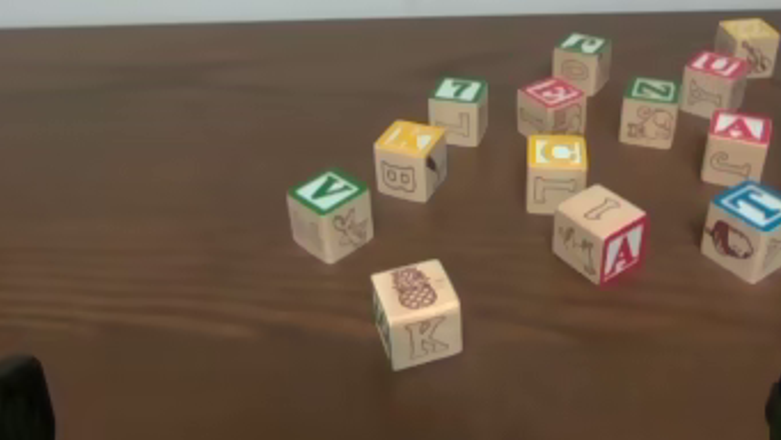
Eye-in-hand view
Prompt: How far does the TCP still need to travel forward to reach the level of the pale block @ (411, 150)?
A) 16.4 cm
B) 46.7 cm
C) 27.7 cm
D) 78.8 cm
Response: C

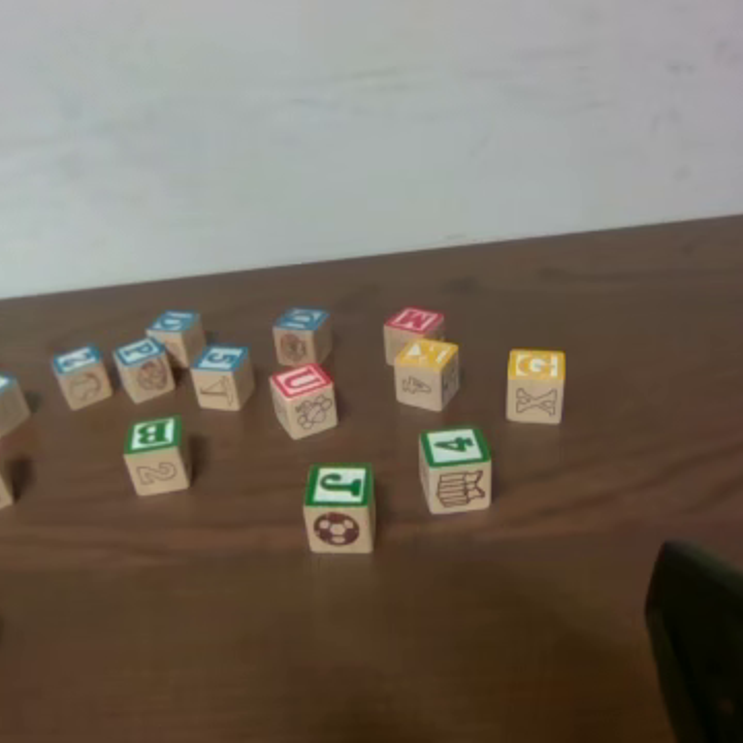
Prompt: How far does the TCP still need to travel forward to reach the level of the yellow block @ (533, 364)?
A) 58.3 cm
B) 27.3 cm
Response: B

